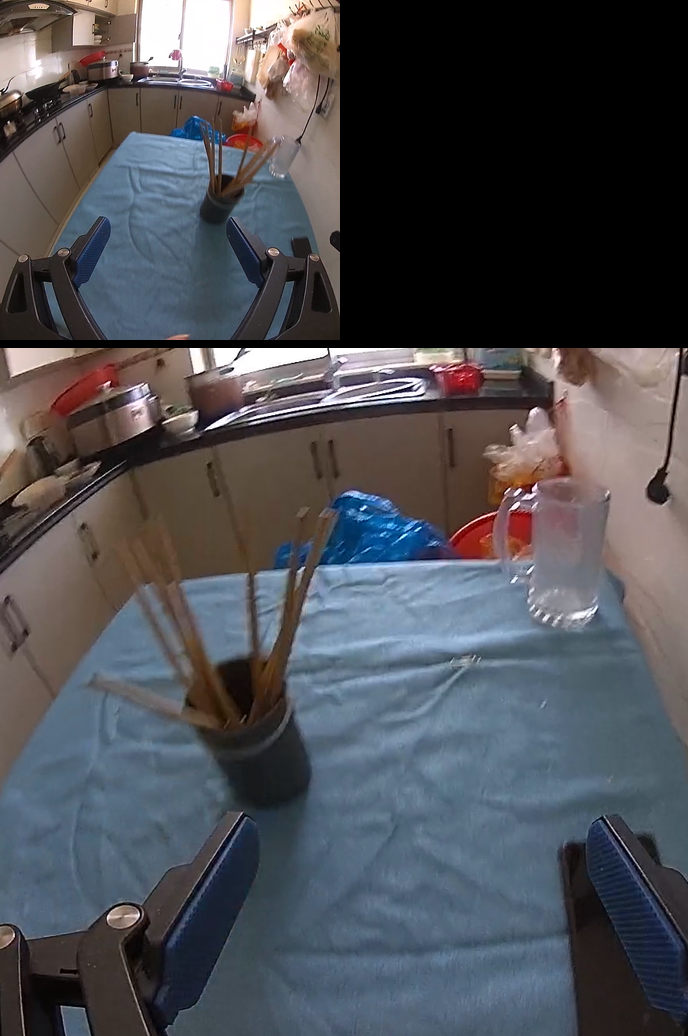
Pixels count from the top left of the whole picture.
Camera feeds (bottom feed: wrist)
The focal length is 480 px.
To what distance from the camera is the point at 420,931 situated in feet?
0.95

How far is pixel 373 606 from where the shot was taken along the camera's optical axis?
1.874 ft

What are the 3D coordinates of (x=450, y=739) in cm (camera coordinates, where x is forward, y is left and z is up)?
(40.5, -9.1, -4.1)

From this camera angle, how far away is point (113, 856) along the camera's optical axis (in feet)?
1.23

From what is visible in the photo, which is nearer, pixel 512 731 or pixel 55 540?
pixel 512 731

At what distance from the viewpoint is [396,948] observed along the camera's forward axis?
28.6 centimetres

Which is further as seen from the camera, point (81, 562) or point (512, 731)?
point (81, 562)

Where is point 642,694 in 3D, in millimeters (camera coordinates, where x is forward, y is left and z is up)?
(395, -283, -3)

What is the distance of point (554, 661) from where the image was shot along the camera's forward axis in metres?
0.45

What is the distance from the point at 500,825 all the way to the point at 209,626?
0.44m

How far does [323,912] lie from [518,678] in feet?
0.92

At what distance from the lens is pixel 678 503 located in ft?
1.67

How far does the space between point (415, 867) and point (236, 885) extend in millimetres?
247

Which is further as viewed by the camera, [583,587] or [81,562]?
[81,562]

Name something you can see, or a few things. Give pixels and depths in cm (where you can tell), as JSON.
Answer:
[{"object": "glass mug", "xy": [564, 554]}, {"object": "blue cloth", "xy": [471, 727], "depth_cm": 41.1}, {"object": "dark round holder", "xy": [263, 754], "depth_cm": 34.4}]

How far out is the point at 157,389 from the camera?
67.15 inches

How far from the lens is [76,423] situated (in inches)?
52.71

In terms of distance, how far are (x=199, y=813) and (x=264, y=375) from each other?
78.66 inches
